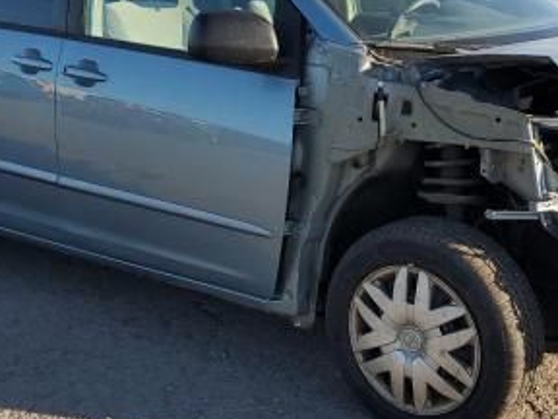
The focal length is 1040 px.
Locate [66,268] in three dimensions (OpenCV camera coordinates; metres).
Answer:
(-1.08, 0.30, 5.36)

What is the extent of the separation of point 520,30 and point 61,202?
207 centimetres

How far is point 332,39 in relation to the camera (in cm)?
359

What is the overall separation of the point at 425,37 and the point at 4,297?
2.40 m

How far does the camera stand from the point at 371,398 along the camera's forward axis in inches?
142

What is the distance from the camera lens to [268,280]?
3829mm

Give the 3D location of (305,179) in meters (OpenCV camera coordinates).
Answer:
(0.09, -0.11, 3.67)

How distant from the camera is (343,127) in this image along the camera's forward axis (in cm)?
353

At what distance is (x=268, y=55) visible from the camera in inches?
143

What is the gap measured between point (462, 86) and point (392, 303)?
0.76 meters

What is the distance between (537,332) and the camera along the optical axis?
3.28 metres

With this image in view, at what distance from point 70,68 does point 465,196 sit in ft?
5.83

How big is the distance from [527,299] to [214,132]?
1289mm

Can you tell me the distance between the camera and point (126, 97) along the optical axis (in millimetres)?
4087

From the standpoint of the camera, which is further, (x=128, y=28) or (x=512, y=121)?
(x=128, y=28)

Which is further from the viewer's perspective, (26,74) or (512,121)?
(26,74)

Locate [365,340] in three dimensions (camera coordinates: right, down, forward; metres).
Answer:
(0.30, 0.45, 3.57)

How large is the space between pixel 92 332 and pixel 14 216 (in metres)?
0.70

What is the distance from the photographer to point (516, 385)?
10.8 feet

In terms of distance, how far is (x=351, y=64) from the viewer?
3.52 metres
